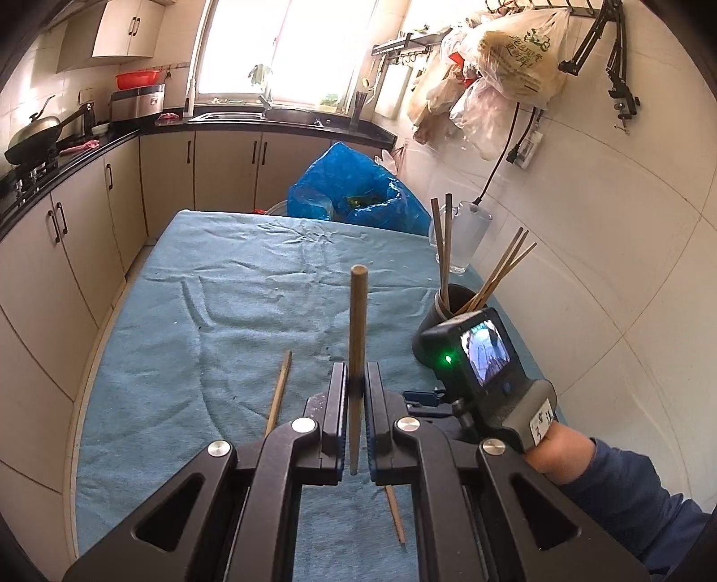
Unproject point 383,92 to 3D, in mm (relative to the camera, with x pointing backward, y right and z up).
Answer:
(-1361, 173, 1301)

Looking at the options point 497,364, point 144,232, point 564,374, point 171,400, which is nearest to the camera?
point 497,364

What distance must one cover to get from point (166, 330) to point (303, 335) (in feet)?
0.619

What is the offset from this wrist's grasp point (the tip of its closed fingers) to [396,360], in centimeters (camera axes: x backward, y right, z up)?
(-24.2, 5.6, -4.8)

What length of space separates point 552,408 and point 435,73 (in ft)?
3.891

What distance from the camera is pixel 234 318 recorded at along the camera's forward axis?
0.347 m

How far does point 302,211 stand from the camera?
2.445 feet

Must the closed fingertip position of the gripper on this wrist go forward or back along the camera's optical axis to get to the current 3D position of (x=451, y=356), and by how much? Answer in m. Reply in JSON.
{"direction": "forward", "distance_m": 0.055}

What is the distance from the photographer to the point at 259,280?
414 mm

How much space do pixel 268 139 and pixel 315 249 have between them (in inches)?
41.42

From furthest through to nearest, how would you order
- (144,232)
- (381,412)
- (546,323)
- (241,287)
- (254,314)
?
(144,232) > (546,323) > (241,287) > (254,314) > (381,412)

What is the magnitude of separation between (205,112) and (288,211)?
1.428 metres

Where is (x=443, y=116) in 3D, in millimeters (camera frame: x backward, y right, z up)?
(-841, 332, 700)

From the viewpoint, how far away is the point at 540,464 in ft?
0.430

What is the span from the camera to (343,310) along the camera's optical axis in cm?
41.7

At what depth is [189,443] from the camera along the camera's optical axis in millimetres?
212

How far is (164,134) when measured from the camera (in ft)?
3.202

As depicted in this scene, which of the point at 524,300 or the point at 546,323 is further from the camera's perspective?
the point at 524,300

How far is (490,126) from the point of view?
605 mm

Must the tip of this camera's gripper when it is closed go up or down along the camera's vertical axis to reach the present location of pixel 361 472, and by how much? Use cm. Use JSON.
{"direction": "down", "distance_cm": 14.3}

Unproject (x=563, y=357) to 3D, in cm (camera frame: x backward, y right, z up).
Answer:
(-48.0, 46.4, -12.9)

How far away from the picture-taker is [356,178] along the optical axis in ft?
2.699

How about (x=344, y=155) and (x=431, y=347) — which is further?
(x=344, y=155)

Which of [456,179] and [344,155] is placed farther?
[456,179]

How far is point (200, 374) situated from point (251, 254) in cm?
24.4

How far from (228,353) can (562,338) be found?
25.33 inches

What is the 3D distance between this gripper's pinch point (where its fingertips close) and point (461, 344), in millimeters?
93
